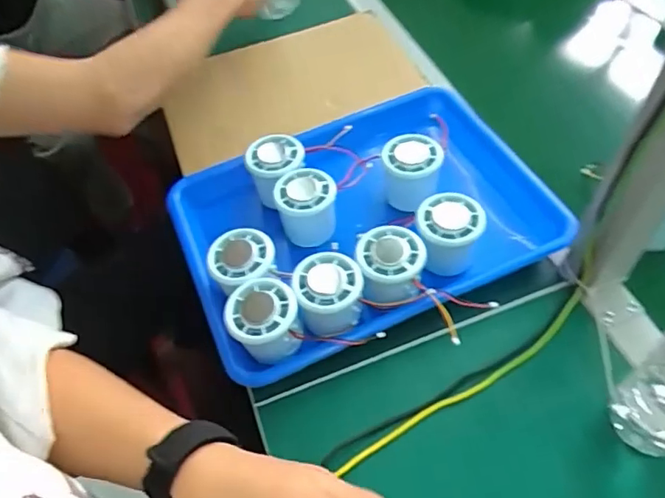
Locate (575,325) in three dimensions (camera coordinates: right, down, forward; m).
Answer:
(0.207, 0.065, 0.454)

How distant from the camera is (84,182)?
3.571 ft

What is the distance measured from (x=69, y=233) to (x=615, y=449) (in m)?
0.998

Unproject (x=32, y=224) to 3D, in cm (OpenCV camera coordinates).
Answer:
(-58.5, -4.8, 104.2)

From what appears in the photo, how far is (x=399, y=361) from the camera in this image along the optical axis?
0.455m

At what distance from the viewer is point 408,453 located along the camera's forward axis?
0.406 m

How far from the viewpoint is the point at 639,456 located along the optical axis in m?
0.393

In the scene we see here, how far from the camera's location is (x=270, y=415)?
434 millimetres

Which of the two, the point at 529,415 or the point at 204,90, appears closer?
the point at 529,415

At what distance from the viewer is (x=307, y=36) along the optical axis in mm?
701

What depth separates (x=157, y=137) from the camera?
1300 mm

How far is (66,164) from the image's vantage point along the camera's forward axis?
104.5 centimetres

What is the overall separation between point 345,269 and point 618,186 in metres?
0.209

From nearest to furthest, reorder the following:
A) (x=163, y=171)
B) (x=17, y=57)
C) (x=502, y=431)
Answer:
(x=502, y=431) → (x=17, y=57) → (x=163, y=171)

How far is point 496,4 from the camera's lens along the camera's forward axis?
1.060m

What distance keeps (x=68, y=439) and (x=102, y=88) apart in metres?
0.292

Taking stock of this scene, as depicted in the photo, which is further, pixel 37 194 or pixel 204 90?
pixel 37 194

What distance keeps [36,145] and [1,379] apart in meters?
0.829

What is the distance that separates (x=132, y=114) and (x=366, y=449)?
0.360m

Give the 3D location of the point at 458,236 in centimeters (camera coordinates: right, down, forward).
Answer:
(10.6, -1.0, 44.6)

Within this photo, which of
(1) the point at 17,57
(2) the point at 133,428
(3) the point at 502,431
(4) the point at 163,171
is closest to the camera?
(2) the point at 133,428

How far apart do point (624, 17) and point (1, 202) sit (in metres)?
1.587

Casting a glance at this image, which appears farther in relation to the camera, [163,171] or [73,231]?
[163,171]
